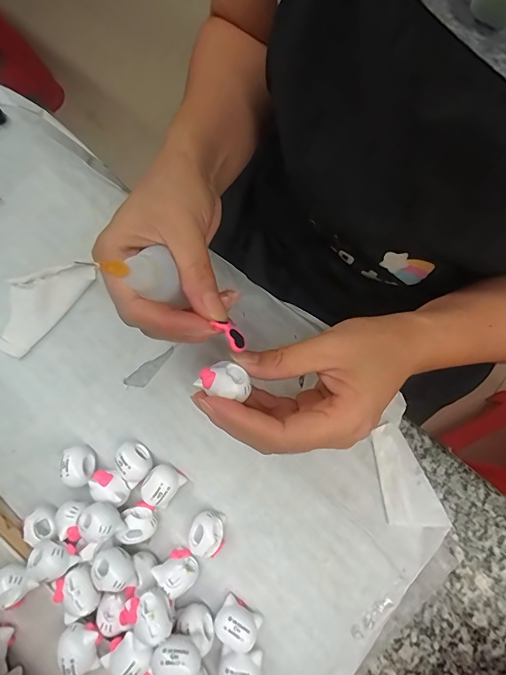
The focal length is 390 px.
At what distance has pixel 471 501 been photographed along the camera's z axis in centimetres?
26.1

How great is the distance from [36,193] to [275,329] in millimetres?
215

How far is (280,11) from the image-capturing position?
0.215 meters

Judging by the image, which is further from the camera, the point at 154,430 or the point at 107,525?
the point at 154,430

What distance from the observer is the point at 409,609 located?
24.6 cm

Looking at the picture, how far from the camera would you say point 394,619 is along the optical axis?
0.244 meters

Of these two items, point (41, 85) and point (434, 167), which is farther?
point (41, 85)

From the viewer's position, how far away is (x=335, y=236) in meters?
0.293

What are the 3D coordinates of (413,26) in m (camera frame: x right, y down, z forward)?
(0.076, -0.147, 0.183)

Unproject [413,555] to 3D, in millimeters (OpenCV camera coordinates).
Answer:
(101, 137, 248)

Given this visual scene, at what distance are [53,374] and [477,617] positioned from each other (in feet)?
1.044

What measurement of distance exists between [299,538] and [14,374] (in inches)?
8.74

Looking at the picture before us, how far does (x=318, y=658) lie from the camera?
239mm

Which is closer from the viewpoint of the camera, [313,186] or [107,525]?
[107,525]

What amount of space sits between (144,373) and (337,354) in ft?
0.463

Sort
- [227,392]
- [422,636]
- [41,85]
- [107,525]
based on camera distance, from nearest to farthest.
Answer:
[227,392] → [107,525] → [422,636] → [41,85]

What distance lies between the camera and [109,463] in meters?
0.262

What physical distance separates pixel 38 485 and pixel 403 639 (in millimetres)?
251

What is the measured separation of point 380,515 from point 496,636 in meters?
0.099

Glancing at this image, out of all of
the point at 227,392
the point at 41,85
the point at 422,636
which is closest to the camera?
the point at 227,392

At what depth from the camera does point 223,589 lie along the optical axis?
24.7 cm

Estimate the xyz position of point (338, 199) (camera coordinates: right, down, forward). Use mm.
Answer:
(59, -95, 267)

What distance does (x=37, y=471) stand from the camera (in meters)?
0.260
